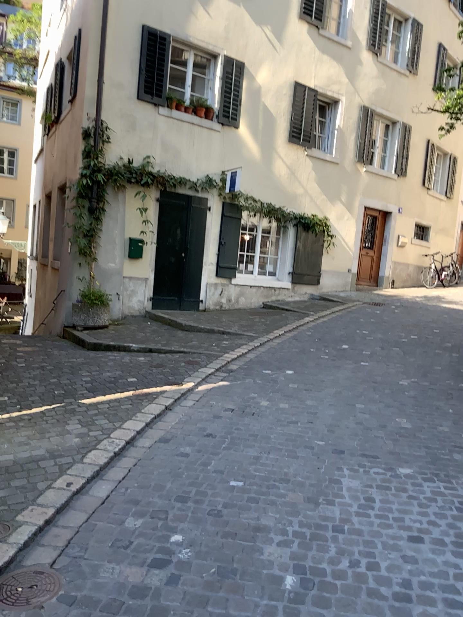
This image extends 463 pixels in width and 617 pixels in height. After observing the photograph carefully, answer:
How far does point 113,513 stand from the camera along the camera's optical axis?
9.28 feet

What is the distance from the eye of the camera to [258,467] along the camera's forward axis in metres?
3.51

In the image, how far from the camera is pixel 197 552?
2.51 meters

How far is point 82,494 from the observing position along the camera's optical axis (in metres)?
3.01

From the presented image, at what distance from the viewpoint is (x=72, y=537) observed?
258 centimetres

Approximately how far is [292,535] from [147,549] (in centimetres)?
76

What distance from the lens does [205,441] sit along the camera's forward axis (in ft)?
12.9

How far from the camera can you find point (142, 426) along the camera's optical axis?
13.6ft

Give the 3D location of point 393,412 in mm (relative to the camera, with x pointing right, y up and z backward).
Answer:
(1525, -1002, -4836)

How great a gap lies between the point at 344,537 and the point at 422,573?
0.42 metres

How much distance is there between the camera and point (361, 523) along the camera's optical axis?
9.36 feet

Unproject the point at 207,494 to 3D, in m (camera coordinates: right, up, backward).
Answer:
(-0.15, -1.14, -3.11)

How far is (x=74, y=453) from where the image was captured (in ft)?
11.6

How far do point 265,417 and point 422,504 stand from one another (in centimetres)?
170

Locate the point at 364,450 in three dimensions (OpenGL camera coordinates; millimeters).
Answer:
(1006, -1101, -3889)
